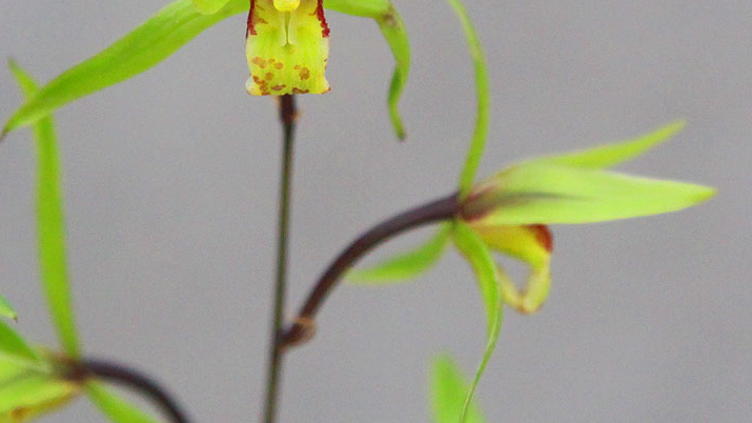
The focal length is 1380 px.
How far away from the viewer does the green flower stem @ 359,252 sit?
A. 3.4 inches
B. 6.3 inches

B

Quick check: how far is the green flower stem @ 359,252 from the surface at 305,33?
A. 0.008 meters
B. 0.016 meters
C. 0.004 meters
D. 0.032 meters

D

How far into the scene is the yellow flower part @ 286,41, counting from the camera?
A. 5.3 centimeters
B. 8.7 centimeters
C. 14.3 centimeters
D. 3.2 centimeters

C

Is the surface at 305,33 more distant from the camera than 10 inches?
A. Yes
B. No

B

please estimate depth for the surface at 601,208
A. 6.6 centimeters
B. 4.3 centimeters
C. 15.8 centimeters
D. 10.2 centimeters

C

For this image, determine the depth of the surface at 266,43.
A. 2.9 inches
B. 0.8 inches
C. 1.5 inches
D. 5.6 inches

D

